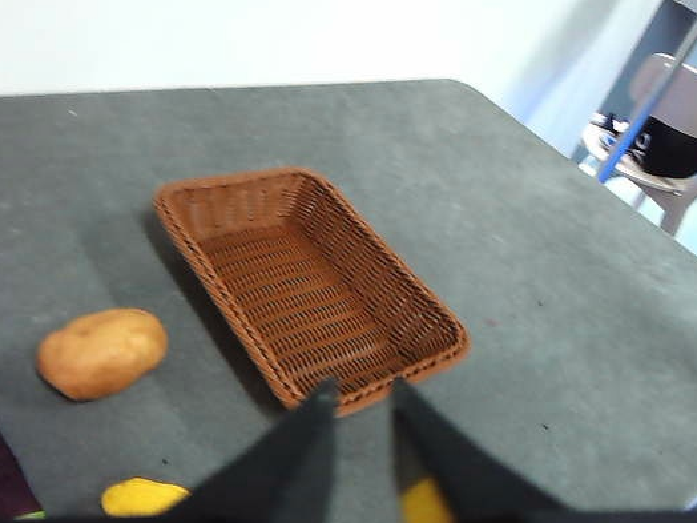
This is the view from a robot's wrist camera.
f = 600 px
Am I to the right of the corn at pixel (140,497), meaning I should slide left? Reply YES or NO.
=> YES
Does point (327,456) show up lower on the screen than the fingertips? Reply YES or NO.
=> YES
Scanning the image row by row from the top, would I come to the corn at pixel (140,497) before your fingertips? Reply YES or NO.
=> NO
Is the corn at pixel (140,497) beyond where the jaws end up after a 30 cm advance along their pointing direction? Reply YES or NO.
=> NO
